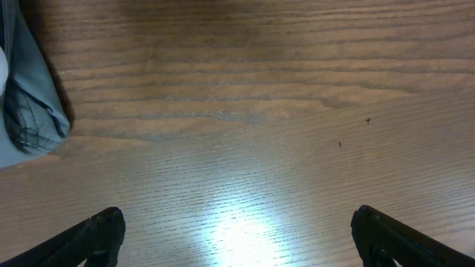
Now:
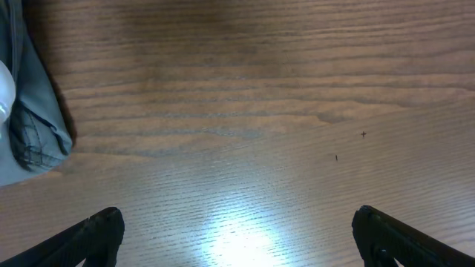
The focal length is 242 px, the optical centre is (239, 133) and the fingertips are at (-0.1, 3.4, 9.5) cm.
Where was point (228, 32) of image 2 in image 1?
[231, 12]
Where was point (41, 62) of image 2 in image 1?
[35, 41]
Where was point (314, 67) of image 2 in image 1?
[319, 50]
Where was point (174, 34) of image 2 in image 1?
[174, 13]
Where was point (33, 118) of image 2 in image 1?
[29, 99]
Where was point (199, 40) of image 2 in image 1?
[200, 20]
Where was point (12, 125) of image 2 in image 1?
[7, 106]
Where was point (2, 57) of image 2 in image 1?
out of view
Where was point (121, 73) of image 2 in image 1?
[119, 54]
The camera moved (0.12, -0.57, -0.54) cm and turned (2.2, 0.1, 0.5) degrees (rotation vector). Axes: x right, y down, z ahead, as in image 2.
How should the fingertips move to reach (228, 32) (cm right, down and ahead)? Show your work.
Same point in image 1: (231, 12)
Lens distortion: small
With the camera's turn undone = (231, 12) rotated by (-2.2, -0.1, -0.5) degrees = (230, 23)
Parallax in y = 23 - 32 = -9 px, too small to triangulate
Depth ~ 22.1 cm
Right of the camera = (x - centre x) * depth / focal length = (228 - 239) * 22.1 / 242 = -1.0 cm
Down from the camera = (y - centre y) * depth / focal length = (32 - 133) * 22.1 / 242 = -9.2 cm
From the fingertips = (right, down, depth) - fingertips = (-1.0, -9.2, 22.1) - (-0.1, 3.4, 9.5) = (-0.9, -12.6, 12.6) cm
Between the fingers? no
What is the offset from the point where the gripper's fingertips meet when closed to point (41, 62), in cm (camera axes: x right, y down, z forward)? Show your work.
Same point in image 1: (35, 41)
Lens distortion: small
With the camera's turn undone = (35, 41) rotated by (-2.2, -0.1, -0.5) degrees = (36, 53)
Parallax in y = 53 - 62 = -9 px, too small to triangulate
Depth ~ 19.2 cm
Right of the camera ~ -16.0 cm
Down from the camera ~ -5.7 cm
From the fingertips = (right, down, depth) - fingertips = (-16.0, -5.7, 19.2) - (-0.1, 3.4, 9.5) = (-15.9, -9.1, 9.7) cm
Between the fingers? no
